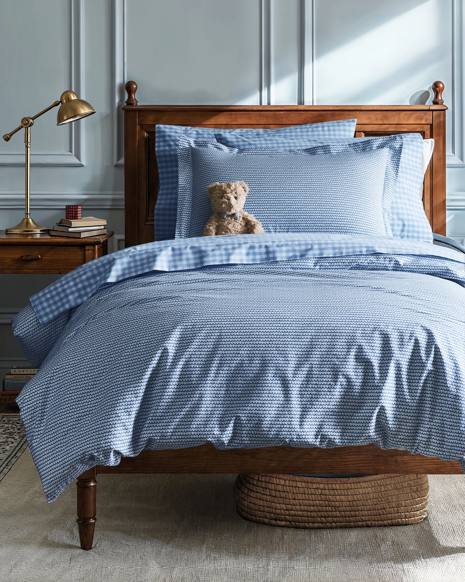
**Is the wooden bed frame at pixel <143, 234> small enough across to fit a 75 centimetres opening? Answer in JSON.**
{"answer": false}

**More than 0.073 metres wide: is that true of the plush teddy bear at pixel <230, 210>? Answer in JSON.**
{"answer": true}

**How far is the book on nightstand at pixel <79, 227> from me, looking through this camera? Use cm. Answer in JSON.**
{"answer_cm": 272.3}

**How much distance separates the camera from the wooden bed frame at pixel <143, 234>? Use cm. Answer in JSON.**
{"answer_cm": 297.3}

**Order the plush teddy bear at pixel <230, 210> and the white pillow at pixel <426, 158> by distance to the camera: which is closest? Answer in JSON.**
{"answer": "plush teddy bear"}

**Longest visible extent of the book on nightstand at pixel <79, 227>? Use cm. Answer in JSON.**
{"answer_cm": 18.5}

